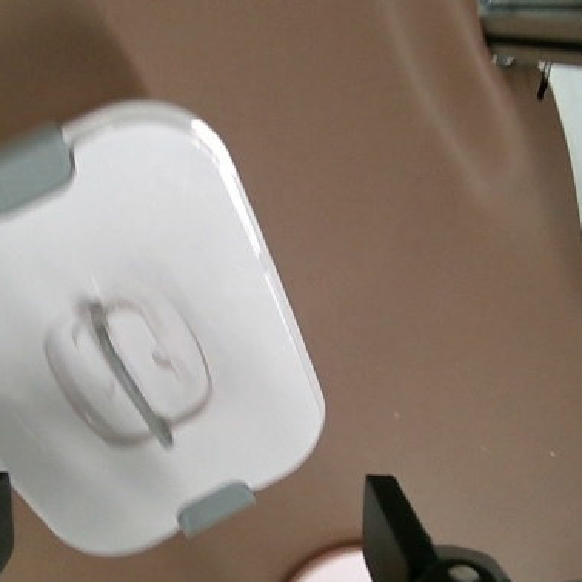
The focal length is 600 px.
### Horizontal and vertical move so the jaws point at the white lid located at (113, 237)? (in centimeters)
6.0 cm to the left, then 7.1 cm up

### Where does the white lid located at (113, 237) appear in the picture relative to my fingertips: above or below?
above

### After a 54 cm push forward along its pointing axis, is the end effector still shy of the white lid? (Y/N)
N

